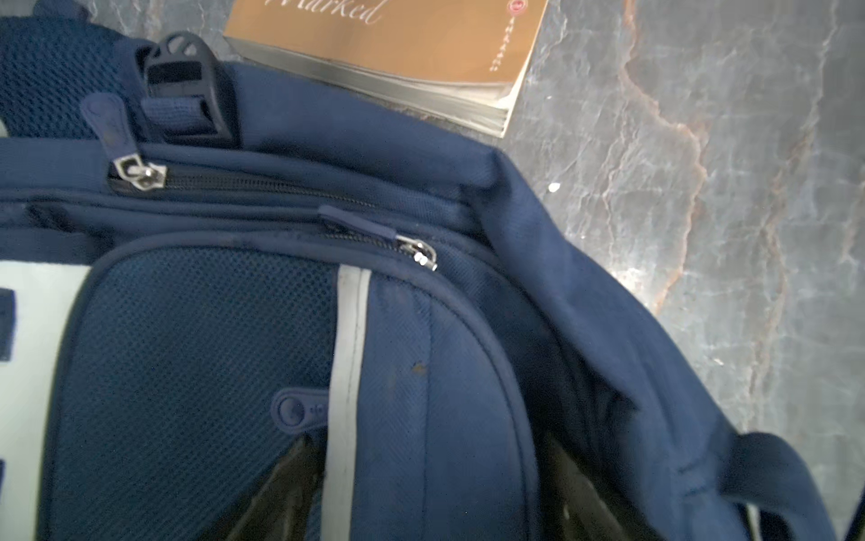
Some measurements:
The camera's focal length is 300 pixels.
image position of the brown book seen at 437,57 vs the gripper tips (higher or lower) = higher
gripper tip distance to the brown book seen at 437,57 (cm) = 14.0
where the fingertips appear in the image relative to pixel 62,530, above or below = above
